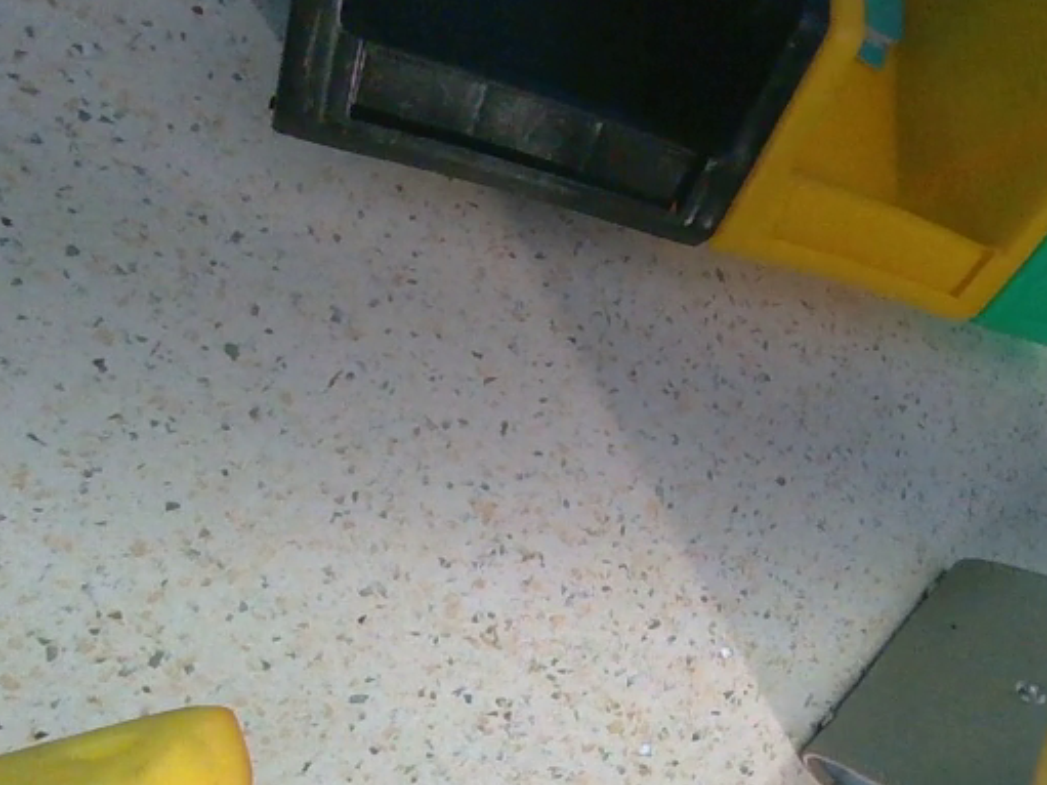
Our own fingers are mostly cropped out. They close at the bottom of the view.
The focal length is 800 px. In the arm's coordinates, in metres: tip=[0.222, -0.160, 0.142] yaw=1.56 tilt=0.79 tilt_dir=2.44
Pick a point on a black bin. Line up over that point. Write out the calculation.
Black bin: at (384, 80)
Spot straight below the gripper: (360, 644)
Gap right in the image ≈ -0.010 m, after correcting for the viewing angle (in raw pixels, the point is right of the landing spot)
Gap up in the image ≈ 0.129 m
Image right, in the arm's axes = (cos(yaw), sin(yaw)) = (cos(1.56), sin(1.56)) = (0.011, 1.000)
Image up, in the arm's axes = (-sin(yaw), cos(yaw)) = (-1.000, 0.011)
Move = gap right · image right + gap up · image up = -0.010 · (0.011, 1.000) + 0.129 · (-1.000, 0.011) = (-0.129, -0.009) m
Target = tip + move = (0.222, -0.160) + (-0.129, -0.009) = (0.093, -0.169) m
Length of the move = √((-0.129)² + (-0.009)²) = 0.129 m
Lined up before moving (within 0.02 m)? 0.129 ≥ 0.02, so no
